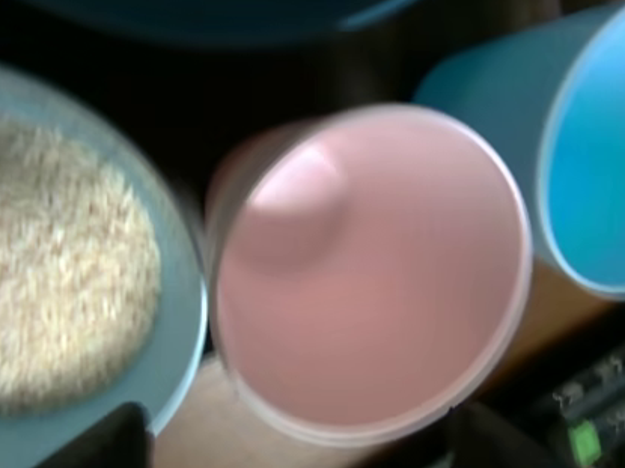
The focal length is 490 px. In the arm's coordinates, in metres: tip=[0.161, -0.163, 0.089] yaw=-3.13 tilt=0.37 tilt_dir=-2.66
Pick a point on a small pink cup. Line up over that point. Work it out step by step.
Small pink cup: pixel (384, 343)
Spot straight below the gripper: (218, 278)
Offset right in the image ~ 0.039 m
Offset up in the image ~ -0.006 m
Image right, in the arm's axes = (cos(yaw), sin(yaw)) = (cos(-3.13), sin(-3.13)) = (-1.000, -0.012)
Image up, in the arm's axes = (-sin(yaw), cos(yaw)) = (0.012, -1.000)
Move = offset right * image right + offset up * image up = 0.039 * (-1.000, -0.012) + (-0.006) * (0.012, -1.000) = (-0.039, 0.006) m
New position = tip + move = (0.161, -0.163) + (-0.039, 0.006) = (0.122, -0.157) m
Length of the move = sqrt((-0.039)**2 + 0.006**2) = 0.039 m
Already lined up (within 0.02 m)? 0.039 >= 0.02, so no
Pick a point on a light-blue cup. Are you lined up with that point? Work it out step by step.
Light-blue cup: pixel (619, 101)
Spot straight below the gripper: (218, 278)
Offset right in the image ~ 0.123 m
Offset up in the image ~ 0.064 m
Image right, in the arm's axes = (cos(yaw), sin(yaw)) = (cos(-3.13), sin(-3.13)) = (-1.000, -0.012)
Image up, in the arm's axes = (-sin(yaw), cos(yaw)) = (0.012, -1.000)
Move = offset right * image right + offset up * image up = 0.123 * (-1.000, -0.012) + 0.064 * (0.012, -1.000) = (-0.122, -0.065) m
New position = tip + move = (0.161, -0.163) + (-0.122, -0.065) = (0.039, -0.228) m
Length of the move = sqrt((-0.122)**2 + (-0.065)**2) = 0.138 m
Lined up (within 0.02 m)? 0.138 >= 0.02, so no
